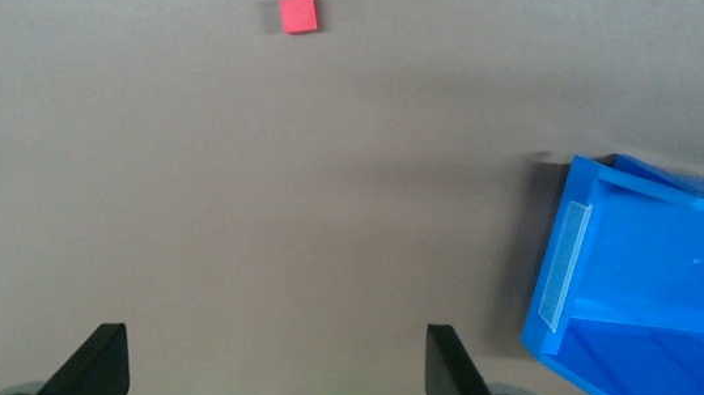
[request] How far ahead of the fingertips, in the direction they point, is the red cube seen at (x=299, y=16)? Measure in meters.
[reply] 0.380 meters along the approach axis.
